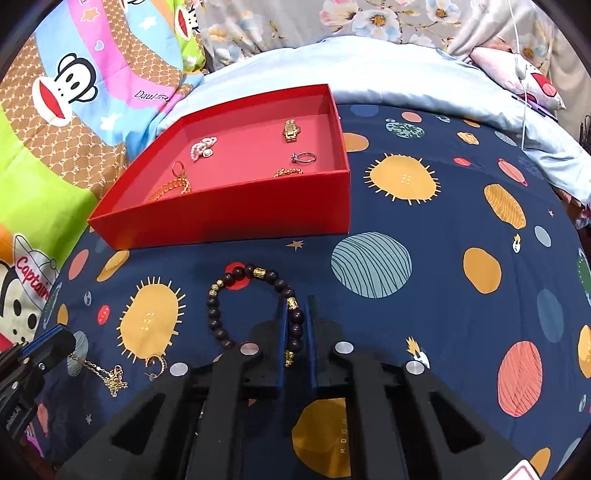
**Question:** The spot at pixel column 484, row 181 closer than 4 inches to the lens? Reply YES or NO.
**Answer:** NO

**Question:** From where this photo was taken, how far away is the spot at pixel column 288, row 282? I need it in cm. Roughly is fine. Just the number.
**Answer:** 14

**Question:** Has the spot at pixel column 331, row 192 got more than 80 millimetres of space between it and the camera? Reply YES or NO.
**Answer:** YES

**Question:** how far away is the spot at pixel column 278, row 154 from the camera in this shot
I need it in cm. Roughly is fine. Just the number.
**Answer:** 24

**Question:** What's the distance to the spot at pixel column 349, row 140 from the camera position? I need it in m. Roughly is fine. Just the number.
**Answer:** 0.23

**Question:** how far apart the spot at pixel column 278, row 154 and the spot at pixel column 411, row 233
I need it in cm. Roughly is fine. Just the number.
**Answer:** 16

